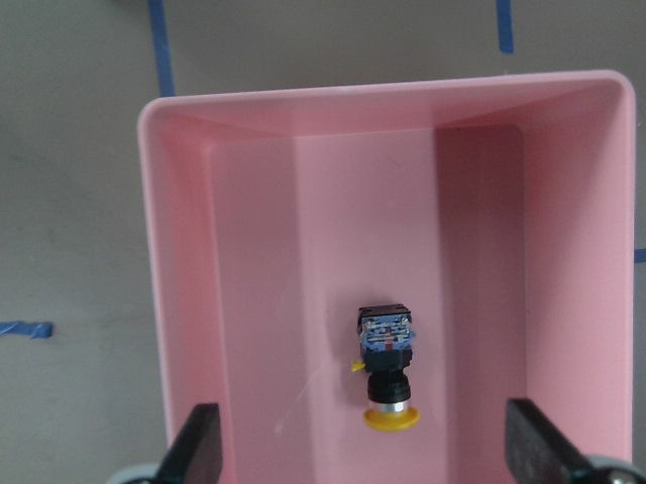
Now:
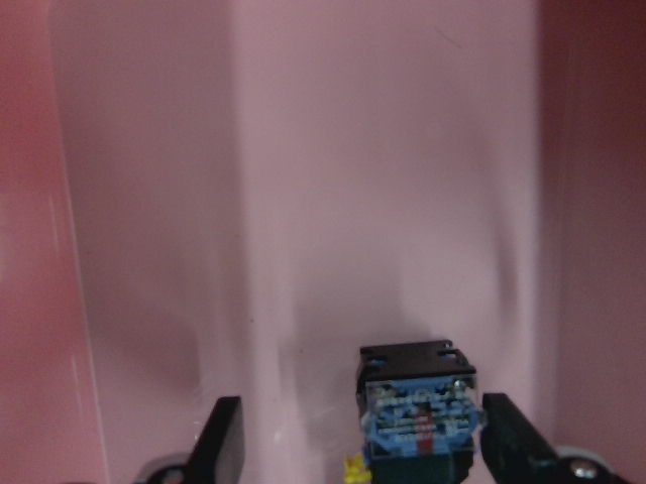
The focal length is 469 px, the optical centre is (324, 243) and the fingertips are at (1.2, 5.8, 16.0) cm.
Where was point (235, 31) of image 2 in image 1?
[298, 163]
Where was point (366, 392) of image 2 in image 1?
[362, 323]
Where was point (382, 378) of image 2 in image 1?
[369, 316]
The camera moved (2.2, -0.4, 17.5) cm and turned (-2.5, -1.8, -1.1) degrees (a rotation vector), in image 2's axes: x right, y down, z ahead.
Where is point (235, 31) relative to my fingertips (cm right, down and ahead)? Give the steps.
Same point in image 1: (298, 163)
Lens distortion: small
Corrected for the turn = (298, 163) rotated by (2.5, 1.8, 1.1) degrees = (314, 142)
Parallax in y = 142 - 31 = 111 px
Pixels from centre = 142 - 243 = -101 px
Depth = (focal length * move down - pixels from centre * move ahead) / parallax = (469 * (-0.4) - (-101) * 17.5) / 111 = (-187.6 - (-1767.5)) / 111 = 1579.9 / 111 = 14.2 cm
Right of the camera = (x - centre x) * depth / focal length = (235 - 324) * 14.2 / 469 = -2.7 cm
Down from the camera = (y - centre y) * depth / focal length = (31 - 243) * 14.2 / 469 = -6.4 cm
Offset = (right, down, depth) - fingertips = (-2.7, -6.4, 14.2) - (1.2, 5.8, 16.0) = (-3.9, -12.2, -1.8) cm
Would closing now pinch that exact spot? no
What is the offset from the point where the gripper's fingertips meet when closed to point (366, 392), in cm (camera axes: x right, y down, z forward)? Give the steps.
Same point in image 1: (362, 323)
Lens distortion: small
Corrected for the turn = (362, 323) rotated by (2.5, 1.8, 1.1) degrees = (375, 303)
Parallax in y = 303 - 392 = -89 px
Pixels from centre = 303 - 243 = 60 px
Depth = (focal length * move down - pixels from centre * move ahead) / parallax = (469 * (-0.4) - 60 * 17.5) / (-89) = (-187.6 - 1050) / (-89) = -1237.6 / (-89) = 13.9 cm
Right of the camera = (x - centre x) * depth / focal length = (366 - 324) * 13.9 / 469 = 1.2 cm
Down from the camera = (y - centre y) * depth / focal length = (392 - 243) * 13.9 / 469 = 4.4 cm
Offset = (right, down, depth) - fingertips = (1.2, 4.4, 13.9) - (1.2, 5.8, 16.0) = (0.0, -1.4, -2.1) cm
Would closing now pinch that exact spot? maybe
